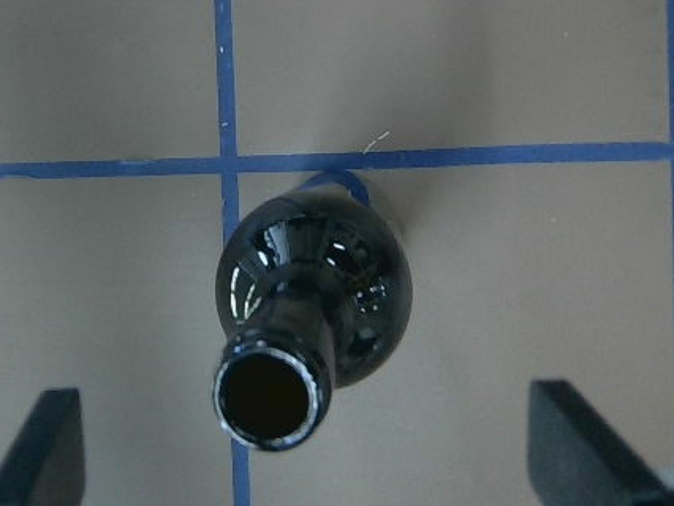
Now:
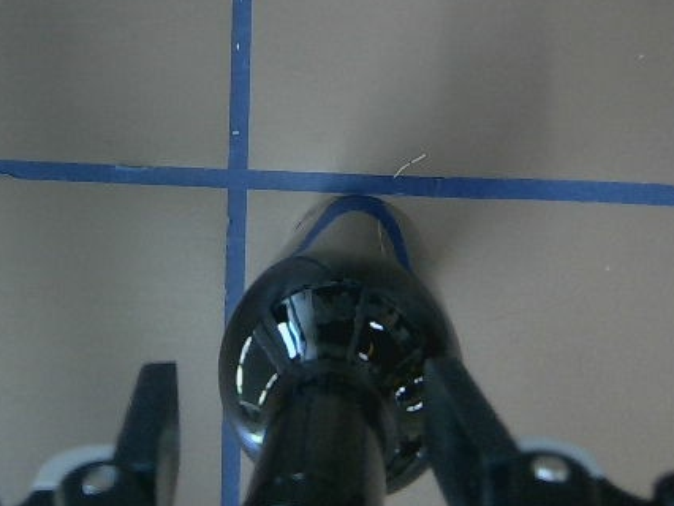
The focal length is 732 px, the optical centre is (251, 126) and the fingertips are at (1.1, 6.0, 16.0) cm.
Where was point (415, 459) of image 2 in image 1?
[372, 351]
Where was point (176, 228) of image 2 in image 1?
[177, 212]
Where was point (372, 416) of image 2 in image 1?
[329, 313]
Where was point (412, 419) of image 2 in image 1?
[367, 318]
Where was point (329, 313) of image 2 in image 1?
[300, 237]
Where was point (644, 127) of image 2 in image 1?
[575, 94]
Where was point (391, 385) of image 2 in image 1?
[351, 288]
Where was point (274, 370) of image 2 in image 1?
[253, 282]
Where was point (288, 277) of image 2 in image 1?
[266, 215]
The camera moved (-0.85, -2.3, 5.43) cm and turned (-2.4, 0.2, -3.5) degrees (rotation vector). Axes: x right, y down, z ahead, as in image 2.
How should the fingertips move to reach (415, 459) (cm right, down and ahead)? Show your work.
Same point in image 1: (372, 351)
Lens distortion: small
Without the rotation = (372, 351) rotated by (2.4, -0.2, 3.5) degrees = (355, 325)
Parallax in y = 325 - 459 = -134 px
Pixels from centre = 325 - 126 = 199 px
Depth = (focal length · move down - pixels from centre · move ahead) / parallax = (732 · (-2.3) - 199 · 5.43) / (-134) = (-1683.6 - 1080.57) / (-134) = -2764.17 / (-134) = 20.6 cm
Right of the camera = (x - centre x) · depth / focal length = (415 - 251) · 20.6 / 732 = 4.6 cm
Down from the camera = (y - centre y) · depth / focal length = (459 - 126) · 20.6 / 732 = 9.4 cm
From the fingertips = (right, down, depth) - fingertips = (4.6, 9.4, 20.6) - (1.1, 6.0, 16.0) = (3.5, 3.4, 4.6) cm
Between the fingers? no
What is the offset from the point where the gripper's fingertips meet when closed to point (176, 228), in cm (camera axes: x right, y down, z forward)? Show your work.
Same point in image 1: (177, 212)
Lens distortion: small
Without the rotation = (177, 212) rotated by (2.4, -0.2, 3.5) degrees = (171, 176)
Parallax in y = 176 - 228 = -52 px
Pixels from centre = 176 - 126 = 50 px
Depth = (focal length · move down - pixels from centre · move ahead) / parallax = (732 · (-2.3) - 50 · 5.43) / (-52) = (-1683.6 - 271.5) / (-52) = -1955.1 / (-52) = 37.6 cm
Right of the camera = (x - centre x) · depth / focal length = (176 - 251) · 37.6 / 732 = -3.9 cm
Down from the camera = (y - centre y) · depth / focal length = (228 - 126) · 37.6 / 732 = 5.2 cm
From the fingertips = (right, down, depth) - fingertips = (-3.9, 5.2, 37.6) - (1.1, 6.0, 16.0) = (-5.0, -0.8, 21.6) cm
Between the fingers? no
